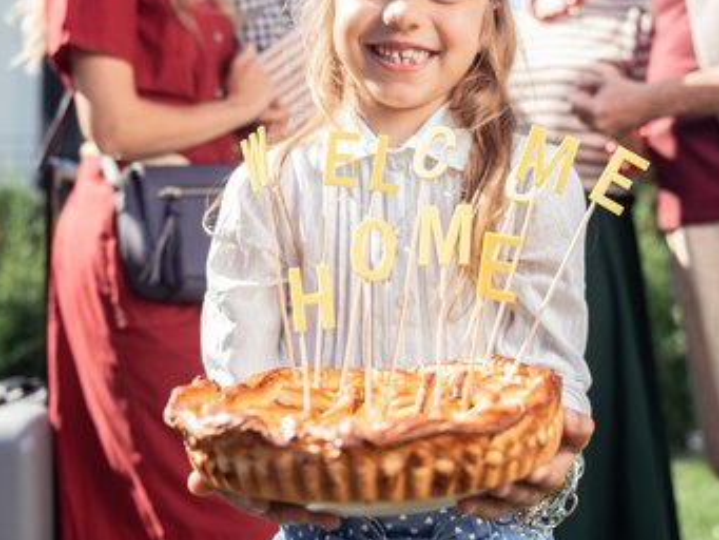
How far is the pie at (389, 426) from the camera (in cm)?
124.6
